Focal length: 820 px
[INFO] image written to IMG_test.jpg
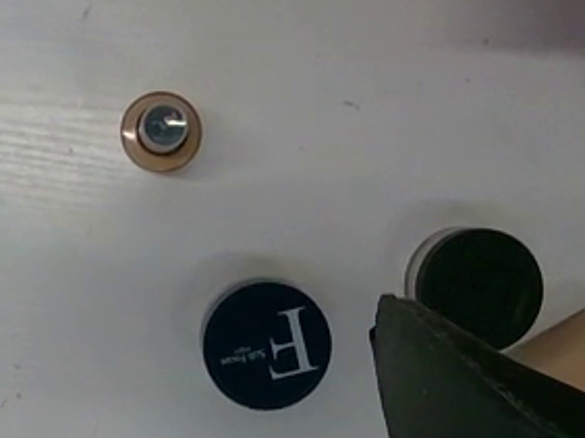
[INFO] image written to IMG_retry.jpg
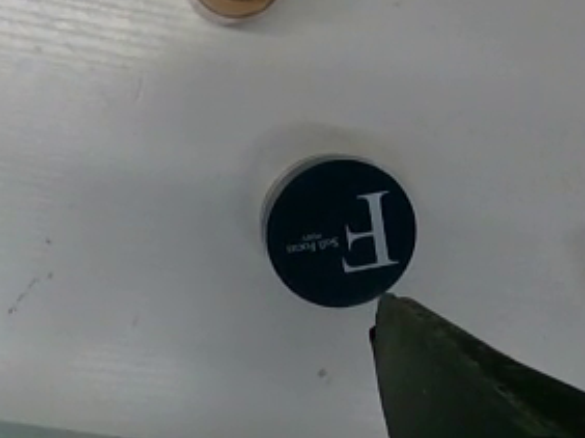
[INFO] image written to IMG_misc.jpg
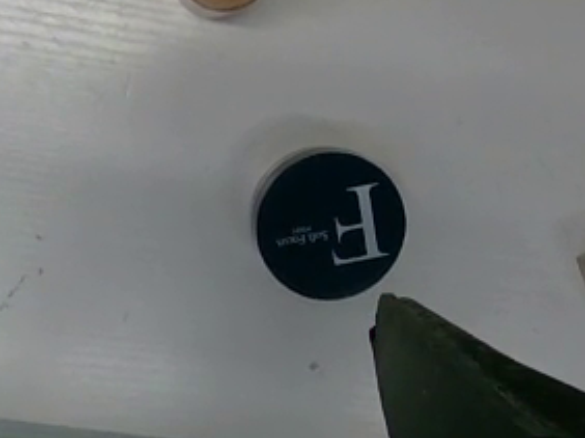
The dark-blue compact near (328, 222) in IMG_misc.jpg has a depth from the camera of 13 inches.
